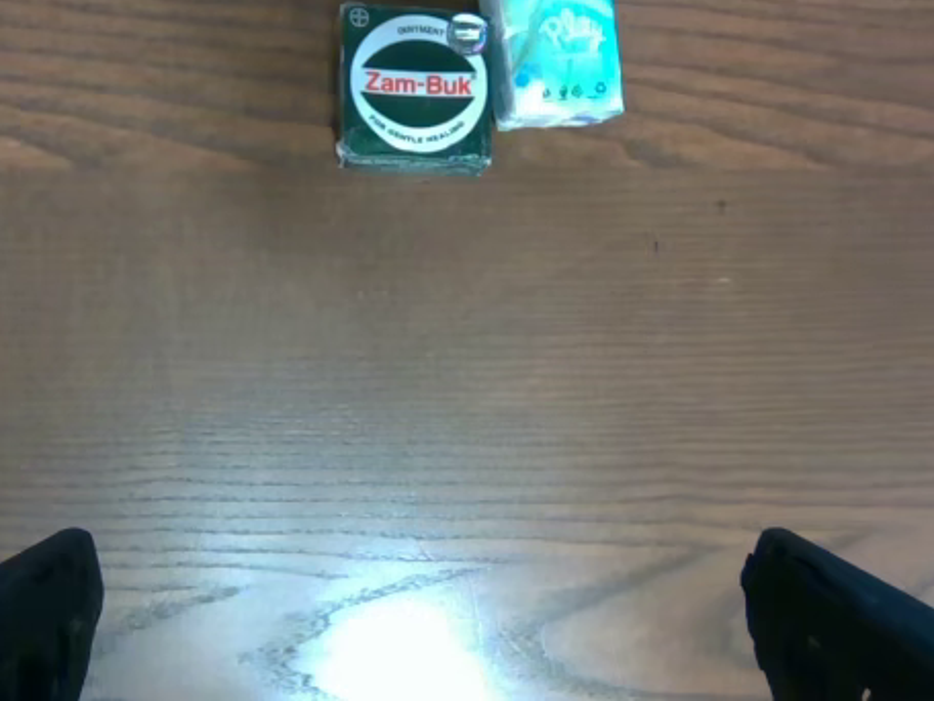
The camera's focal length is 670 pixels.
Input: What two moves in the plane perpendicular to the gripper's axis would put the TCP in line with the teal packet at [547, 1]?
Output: right by 52 mm, up by 75 mm
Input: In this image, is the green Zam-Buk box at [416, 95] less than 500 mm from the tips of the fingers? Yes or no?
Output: yes
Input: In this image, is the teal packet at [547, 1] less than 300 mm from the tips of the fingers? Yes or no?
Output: yes
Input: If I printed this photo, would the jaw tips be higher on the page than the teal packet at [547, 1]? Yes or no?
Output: no
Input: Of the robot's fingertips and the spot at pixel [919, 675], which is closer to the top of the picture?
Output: the robot's fingertips
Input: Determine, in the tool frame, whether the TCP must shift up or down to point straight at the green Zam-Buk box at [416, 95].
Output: up
